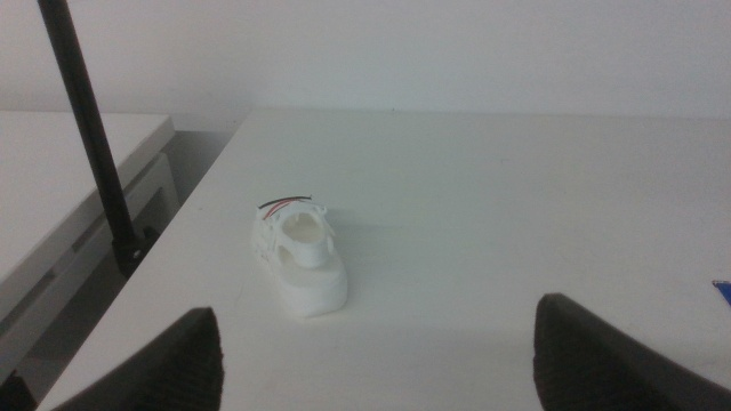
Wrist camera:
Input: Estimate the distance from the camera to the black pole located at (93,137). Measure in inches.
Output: Depth: 16.8 inches.
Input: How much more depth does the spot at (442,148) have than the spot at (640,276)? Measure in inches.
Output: 7.3 inches farther.
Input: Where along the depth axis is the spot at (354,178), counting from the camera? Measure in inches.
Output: I'd say 19.3 inches.
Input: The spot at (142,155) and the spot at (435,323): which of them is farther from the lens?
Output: The spot at (142,155), it's more distant.
